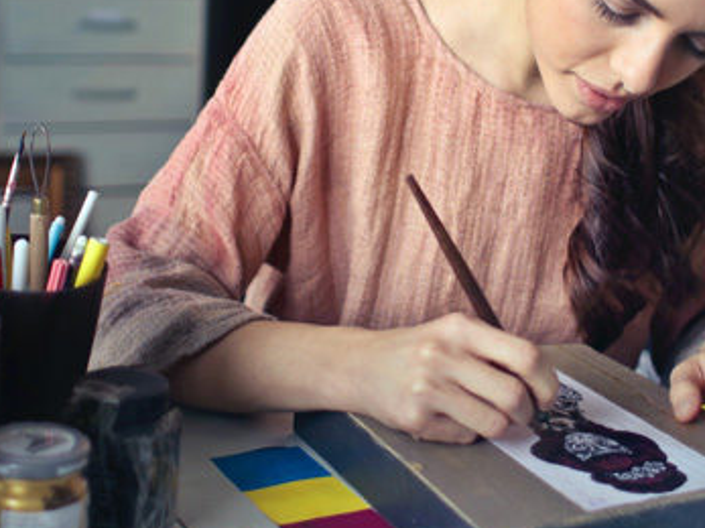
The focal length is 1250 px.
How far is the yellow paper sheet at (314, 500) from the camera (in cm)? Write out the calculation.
Opposite edges: (245, 494), (369, 507)
Real size across the line of sight ≈ 8.4 cm
Apparent size = √((369 − 245)² + (507 − 494)²) = 125 px
Depth = focal length × real size / apparent size = 1250 × 8.4 / 125 = 84.0 cm
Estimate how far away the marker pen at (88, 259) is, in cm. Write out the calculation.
Opposite edges: (99, 237), (83, 287)
Real size across the line of sight ≈ 3.3 cm
Apparent size = √((99 − 83)² + (287 − 237)²) = 52 px
Depth = focal length × real size / apparent size = 1250 × 3.3 / 52 = 79.3 cm
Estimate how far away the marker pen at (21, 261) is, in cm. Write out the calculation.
Opposite edges: (21, 238), (19, 291)
Real size across the line of sight ≈ 3.3 cm
Apparent size = √((21 − 19)² + (291 − 238)²) = 53 px
Depth = focal length × real size / apparent size = 1250 × 3.3 / 53 = 77.8 cm
